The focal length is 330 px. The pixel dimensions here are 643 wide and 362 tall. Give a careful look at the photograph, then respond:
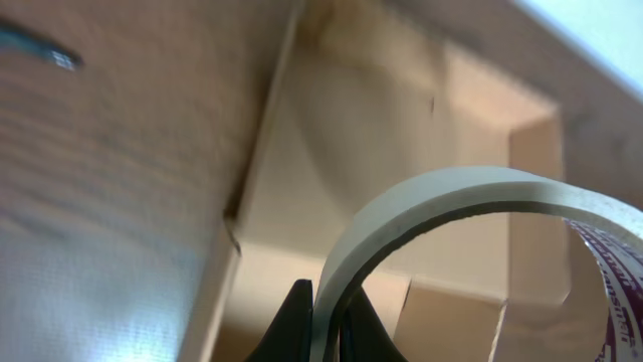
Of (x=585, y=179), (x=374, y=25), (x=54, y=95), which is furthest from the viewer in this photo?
(x=585, y=179)

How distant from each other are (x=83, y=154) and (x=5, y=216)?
57mm

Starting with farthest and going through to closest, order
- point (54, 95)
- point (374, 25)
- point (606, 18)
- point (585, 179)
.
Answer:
point (585, 179), point (606, 18), point (374, 25), point (54, 95)

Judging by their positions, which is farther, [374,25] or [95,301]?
[374,25]

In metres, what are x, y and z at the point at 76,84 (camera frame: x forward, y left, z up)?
(0.211, 0.162, 0.063)

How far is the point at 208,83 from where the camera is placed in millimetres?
241

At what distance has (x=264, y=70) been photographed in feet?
0.838

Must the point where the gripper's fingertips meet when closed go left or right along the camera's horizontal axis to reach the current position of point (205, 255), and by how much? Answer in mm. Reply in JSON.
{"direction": "left", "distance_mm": 89}

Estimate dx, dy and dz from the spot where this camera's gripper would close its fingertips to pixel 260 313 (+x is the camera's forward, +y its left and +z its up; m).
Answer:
(0.170, 0.050, -0.073)

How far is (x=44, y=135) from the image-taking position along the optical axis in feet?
0.677

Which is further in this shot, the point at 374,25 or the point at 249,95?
the point at 374,25

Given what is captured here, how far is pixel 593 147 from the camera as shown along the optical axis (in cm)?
41.0

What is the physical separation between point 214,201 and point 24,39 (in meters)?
0.152

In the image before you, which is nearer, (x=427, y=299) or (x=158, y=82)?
(x=158, y=82)

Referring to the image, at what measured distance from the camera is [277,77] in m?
0.259

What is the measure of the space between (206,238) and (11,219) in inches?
4.62

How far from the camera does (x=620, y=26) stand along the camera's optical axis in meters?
0.352

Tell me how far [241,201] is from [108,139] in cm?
10.0

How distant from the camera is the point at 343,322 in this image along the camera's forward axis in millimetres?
70

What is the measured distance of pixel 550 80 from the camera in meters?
0.375

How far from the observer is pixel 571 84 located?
0.388m

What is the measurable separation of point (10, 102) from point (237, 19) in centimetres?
15.5

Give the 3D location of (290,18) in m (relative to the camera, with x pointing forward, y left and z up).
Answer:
(0.261, 0.027, 0.131)

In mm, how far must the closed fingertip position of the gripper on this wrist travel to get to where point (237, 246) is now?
174

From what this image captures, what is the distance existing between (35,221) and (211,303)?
0.127 m

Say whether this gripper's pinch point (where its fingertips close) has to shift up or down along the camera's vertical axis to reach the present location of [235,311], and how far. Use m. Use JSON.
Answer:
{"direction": "down", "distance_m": 0.069}

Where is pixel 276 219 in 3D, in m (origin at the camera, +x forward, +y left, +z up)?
(0.253, 0.036, -0.029)
